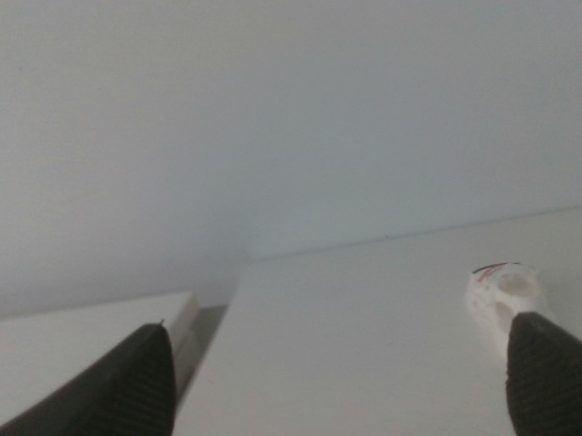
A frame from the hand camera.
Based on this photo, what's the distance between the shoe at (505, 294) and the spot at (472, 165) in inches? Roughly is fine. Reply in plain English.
Measured point to point, the shoe at (505, 294) and the spot at (472, 165) are 8 inches apart.
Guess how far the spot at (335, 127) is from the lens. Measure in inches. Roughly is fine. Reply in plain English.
The depth of the spot at (335, 127) is 24 inches.
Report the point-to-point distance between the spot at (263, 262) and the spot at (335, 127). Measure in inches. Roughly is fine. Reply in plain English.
The spot at (263, 262) and the spot at (335, 127) sit about 7 inches from each other.
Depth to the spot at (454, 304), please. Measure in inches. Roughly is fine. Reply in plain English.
From the viewpoint of this photo, the spot at (454, 304) is 19 inches away.
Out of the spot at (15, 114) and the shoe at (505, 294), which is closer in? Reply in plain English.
Depth-wise, of the spot at (15, 114) and the shoe at (505, 294), the nearer is the shoe at (505, 294).
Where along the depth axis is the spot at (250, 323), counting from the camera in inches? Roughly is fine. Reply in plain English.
Judging by eye, the spot at (250, 323) is 22 inches from the camera.
